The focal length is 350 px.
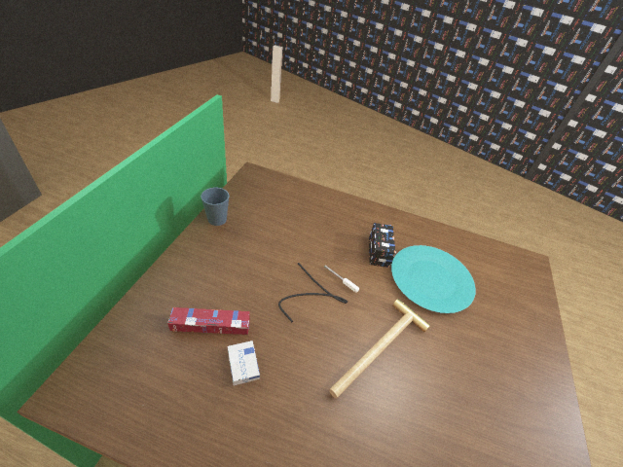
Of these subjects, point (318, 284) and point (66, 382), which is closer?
point (66, 382)

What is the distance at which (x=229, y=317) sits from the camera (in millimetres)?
883

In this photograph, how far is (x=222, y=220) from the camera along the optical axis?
1.144m

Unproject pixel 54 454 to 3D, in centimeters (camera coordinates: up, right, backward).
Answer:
(-81.0, -94.1, -127.7)

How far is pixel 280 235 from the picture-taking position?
1.156 metres

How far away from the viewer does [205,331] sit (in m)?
0.880

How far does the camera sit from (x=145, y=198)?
1054 millimetres

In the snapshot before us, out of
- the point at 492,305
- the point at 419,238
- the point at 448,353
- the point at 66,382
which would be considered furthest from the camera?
the point at 419,238

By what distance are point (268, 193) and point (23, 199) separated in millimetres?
1742

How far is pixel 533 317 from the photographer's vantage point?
104.6 centimetres

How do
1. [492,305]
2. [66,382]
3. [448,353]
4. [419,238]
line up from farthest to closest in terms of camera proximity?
[419,238]
[492,305]
[448,353]
[66,382]

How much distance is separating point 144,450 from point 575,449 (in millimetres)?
942

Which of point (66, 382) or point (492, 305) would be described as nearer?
point (66, 382)

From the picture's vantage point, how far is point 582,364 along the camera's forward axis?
1.812 m

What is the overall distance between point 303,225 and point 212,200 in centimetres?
31.2

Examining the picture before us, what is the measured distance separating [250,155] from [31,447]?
2.125 meters

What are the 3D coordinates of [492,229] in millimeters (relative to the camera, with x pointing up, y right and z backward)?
(31, 1290, -2497)

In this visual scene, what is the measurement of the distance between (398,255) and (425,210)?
1538 millimetres

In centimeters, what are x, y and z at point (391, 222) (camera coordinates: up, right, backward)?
(4.1, 29.3, -127.3)

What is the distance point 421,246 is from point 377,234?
183 millimetres

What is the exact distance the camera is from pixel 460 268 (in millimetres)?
1134

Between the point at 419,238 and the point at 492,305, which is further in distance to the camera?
the point at 419,238

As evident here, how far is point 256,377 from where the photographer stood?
81.1 centimetres
